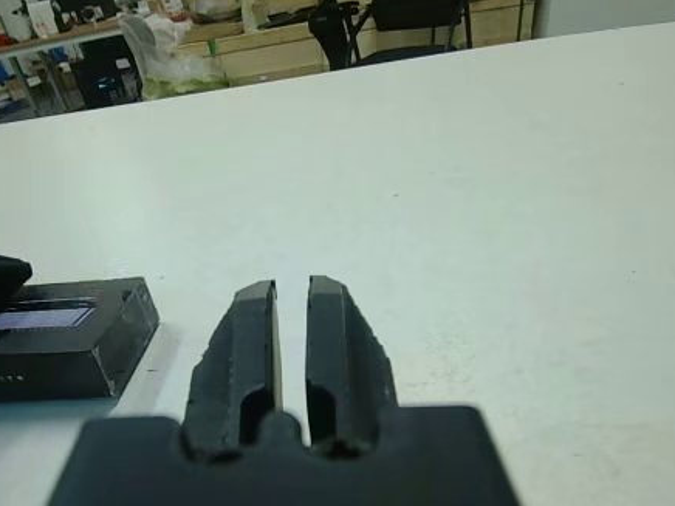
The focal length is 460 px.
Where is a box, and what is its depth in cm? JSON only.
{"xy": [16, 347], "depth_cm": 18.4}
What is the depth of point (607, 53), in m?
0.465
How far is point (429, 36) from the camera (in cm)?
219.1
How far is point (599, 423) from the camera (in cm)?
14.4
